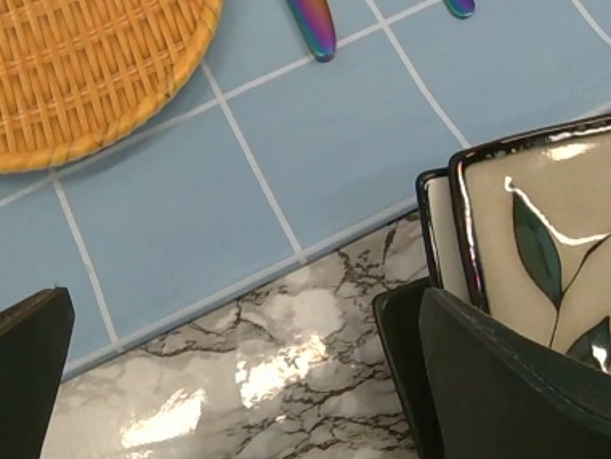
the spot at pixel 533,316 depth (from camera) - 20 cm
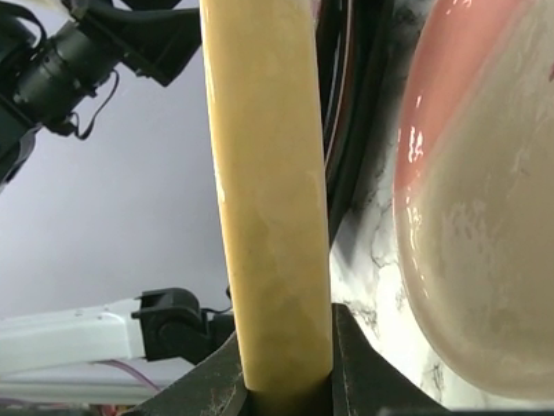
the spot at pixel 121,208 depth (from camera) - 89 cm
